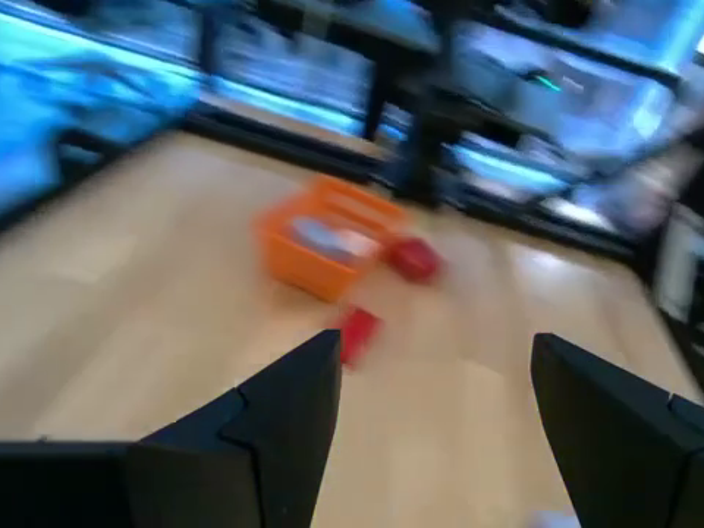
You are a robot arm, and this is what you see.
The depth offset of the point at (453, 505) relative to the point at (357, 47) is -0.675 meters.
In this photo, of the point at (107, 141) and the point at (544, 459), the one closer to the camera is the point at (544, 459).
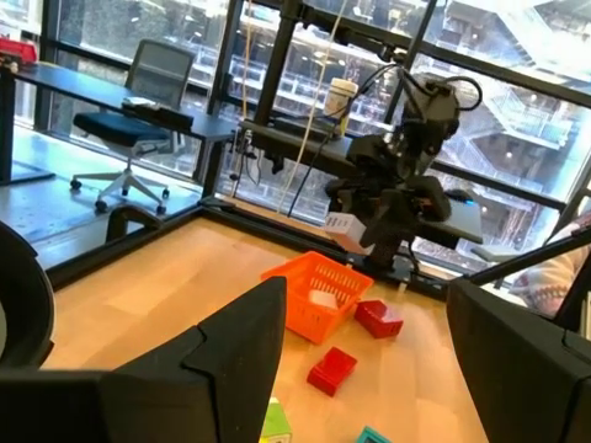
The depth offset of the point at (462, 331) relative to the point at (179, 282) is -0.468 meters.
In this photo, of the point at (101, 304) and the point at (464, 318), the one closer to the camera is the point at (464, 318).
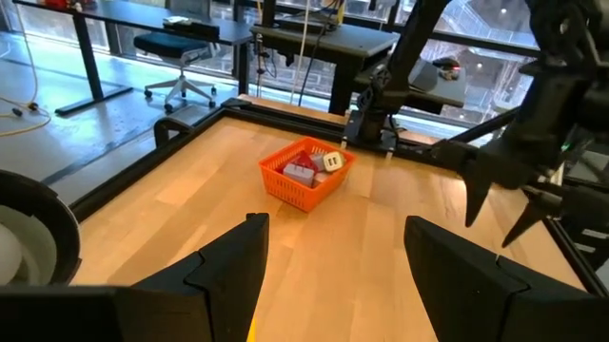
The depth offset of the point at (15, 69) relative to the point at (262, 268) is 2.901 meters.
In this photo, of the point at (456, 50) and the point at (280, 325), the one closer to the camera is the point at (280, 325).
